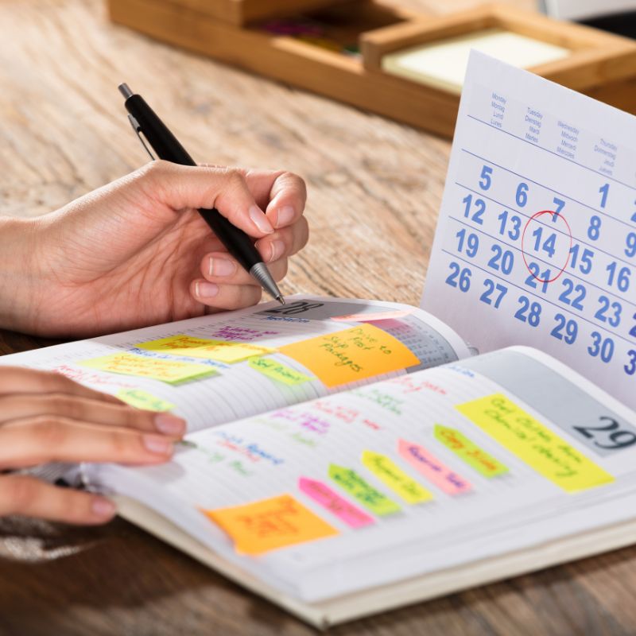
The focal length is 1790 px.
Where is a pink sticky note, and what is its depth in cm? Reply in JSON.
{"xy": [372, 316], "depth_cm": 89.4}
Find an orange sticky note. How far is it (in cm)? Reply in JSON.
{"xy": [350, 354], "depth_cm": 84.1}
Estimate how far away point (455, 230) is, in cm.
90.8
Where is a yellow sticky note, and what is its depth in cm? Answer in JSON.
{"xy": [533, 443], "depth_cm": 76.1}
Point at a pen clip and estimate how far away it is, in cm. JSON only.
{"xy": [139, 135], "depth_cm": 102.4}
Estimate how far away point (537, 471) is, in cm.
74.7
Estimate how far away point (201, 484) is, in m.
0.729
